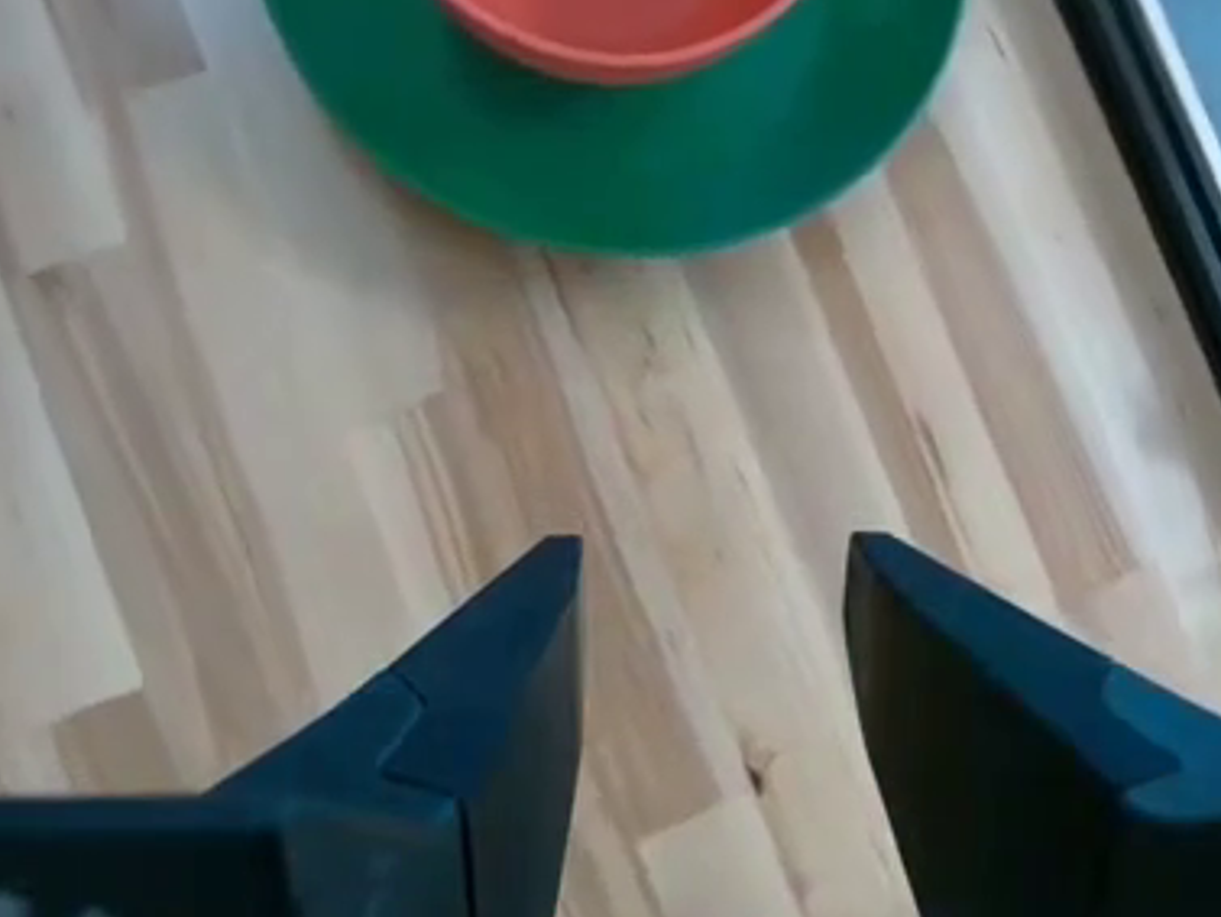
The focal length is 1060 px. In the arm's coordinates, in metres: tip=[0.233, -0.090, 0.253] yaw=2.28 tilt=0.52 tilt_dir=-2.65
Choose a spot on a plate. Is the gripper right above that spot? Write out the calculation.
Plate: pixel (678, 166)
Where the gripper would land: (561, 559)
Error right in the image ≈ 0.041 m
Error up in the image ≈ 0.146 m
Image right, in the arm's axes = (cos(yaw), sin(yaw)) = (cos(2.28), sin(2.28)) = (-0.651, 0.759)
Image up, in the arm's axes = (-sin(yaw), cos(yaw)) = (-0.759, -0.651)
Move = error right × image right + error up × image up = 0.041 × (-0.651, 0.759) + 0.146 × (-0.759, -0.651) = (-0.138, -0.064) m
Goal = tip + move = (0.233, -0.090) + (-0.138, -0.064) = (0.095, -0.154) m
Distance to move = √((-0.138)² + (-0.064)²) = 0.152 m
Lined up (within 0.02 m)? 0.152 ≥ 0.02, so no
